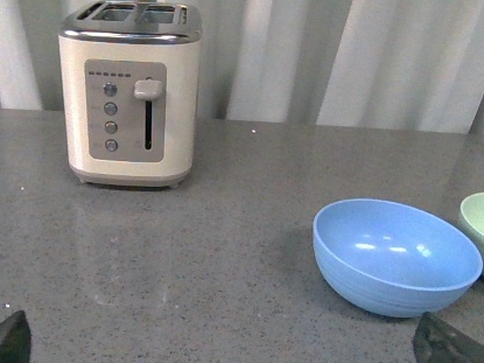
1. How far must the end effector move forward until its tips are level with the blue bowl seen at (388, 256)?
28.5 cm
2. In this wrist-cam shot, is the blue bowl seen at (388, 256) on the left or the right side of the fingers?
right
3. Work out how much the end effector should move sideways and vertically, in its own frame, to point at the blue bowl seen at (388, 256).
19.1 cm right; 16.7 cm down
